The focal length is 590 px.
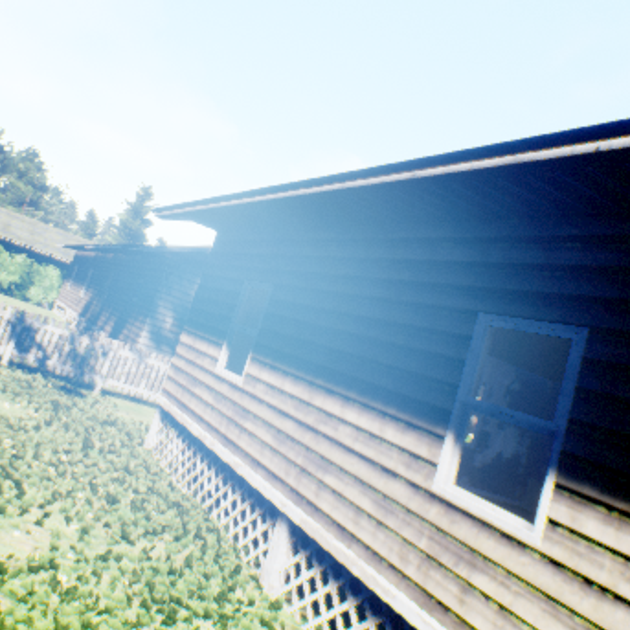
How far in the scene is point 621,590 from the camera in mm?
4308

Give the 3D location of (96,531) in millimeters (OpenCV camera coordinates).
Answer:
(-2463, 2377, 6693)

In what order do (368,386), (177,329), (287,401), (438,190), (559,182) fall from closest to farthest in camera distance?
(559,182) → (438,190) → (368,386) → (287,401) → (177,329)

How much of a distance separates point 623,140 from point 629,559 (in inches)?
101

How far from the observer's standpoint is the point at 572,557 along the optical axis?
4590 mm

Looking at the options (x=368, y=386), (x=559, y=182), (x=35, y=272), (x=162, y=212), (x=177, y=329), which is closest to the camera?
(x=559, y=182)

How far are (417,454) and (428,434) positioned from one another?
0.71 feet

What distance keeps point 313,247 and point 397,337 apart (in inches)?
96.2

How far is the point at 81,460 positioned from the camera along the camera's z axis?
894 centimetres

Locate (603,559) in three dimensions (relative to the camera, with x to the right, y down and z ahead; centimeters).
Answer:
(177, 149, 443)

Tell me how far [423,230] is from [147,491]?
5.49 meters

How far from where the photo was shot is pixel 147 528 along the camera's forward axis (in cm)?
744

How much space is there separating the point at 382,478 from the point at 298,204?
3.40 meters

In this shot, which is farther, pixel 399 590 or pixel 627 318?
pixel 399 590

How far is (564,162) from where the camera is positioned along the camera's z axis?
398 cm

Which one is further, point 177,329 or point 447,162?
point 177,329

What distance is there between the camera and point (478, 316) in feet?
18.8

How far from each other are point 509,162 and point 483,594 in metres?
3.18

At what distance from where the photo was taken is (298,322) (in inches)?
324

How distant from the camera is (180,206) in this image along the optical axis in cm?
1004

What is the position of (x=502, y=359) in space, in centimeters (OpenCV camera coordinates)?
(438, 90, 1557)

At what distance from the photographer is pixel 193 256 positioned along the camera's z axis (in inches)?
792

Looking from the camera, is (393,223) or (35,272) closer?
(393,223)
